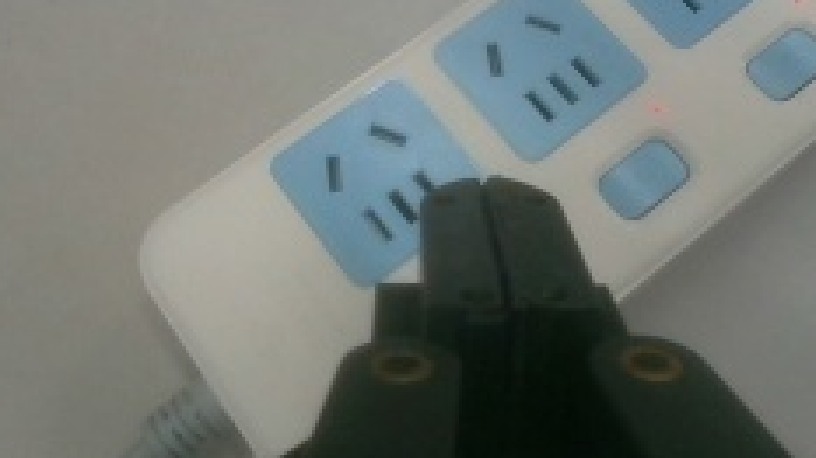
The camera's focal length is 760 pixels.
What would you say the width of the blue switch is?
0.4 inches
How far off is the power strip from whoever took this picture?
6.4 inches
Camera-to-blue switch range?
6.0 inches
